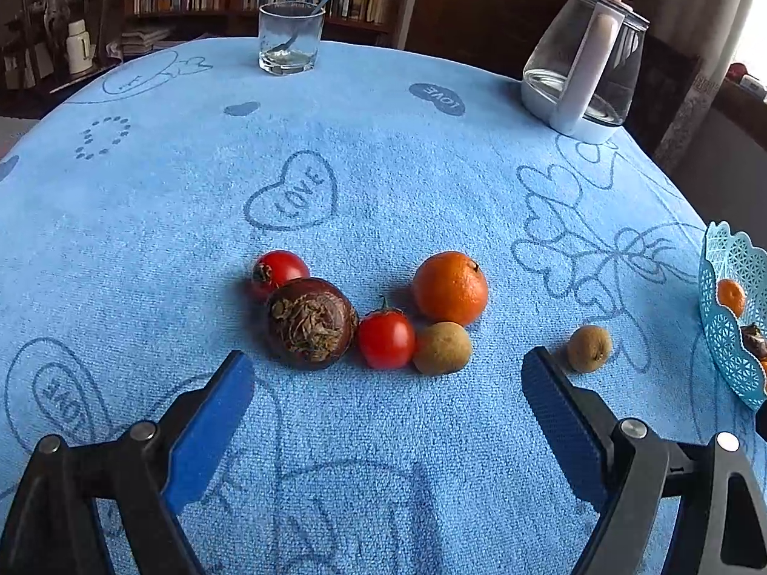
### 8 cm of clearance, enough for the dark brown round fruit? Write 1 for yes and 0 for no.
1

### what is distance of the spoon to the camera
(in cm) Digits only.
35.2

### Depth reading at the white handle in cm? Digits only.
30.9

